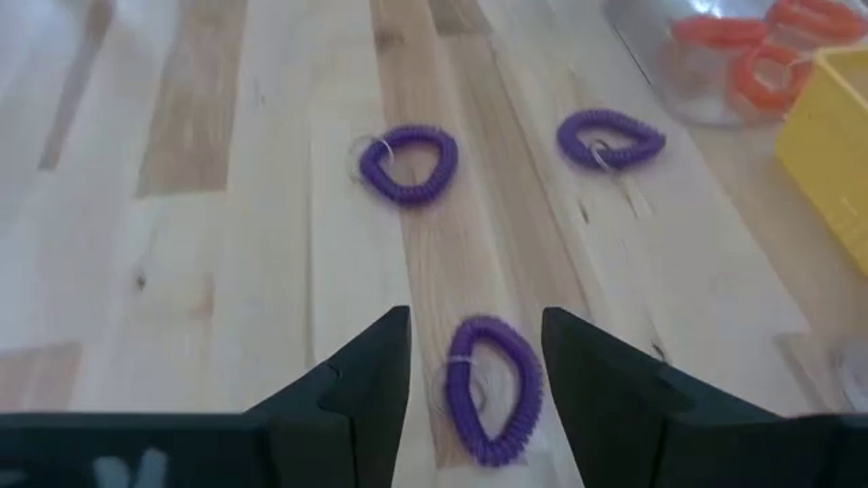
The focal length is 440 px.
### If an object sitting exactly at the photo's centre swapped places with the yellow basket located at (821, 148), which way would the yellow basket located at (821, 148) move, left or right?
left

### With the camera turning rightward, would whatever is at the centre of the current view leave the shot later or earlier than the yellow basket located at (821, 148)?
earlier

